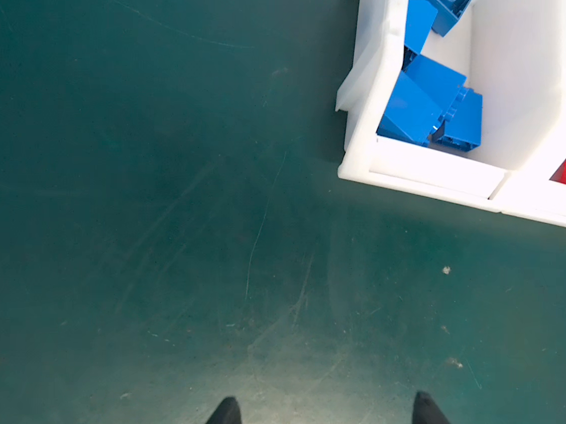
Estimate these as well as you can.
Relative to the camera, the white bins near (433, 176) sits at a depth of 7.5 inches.
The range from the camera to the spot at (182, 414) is 7.6 inches.
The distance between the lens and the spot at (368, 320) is 8.5 inches.
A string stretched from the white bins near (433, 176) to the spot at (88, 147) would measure 7.8 inches.
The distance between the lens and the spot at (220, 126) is 8.5 inches.
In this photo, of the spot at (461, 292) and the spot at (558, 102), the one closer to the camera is the spot at (558, 102).
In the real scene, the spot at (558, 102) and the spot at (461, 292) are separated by 5.1 inches, point to point.
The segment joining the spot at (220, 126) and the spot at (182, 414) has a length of 6.1 inches.
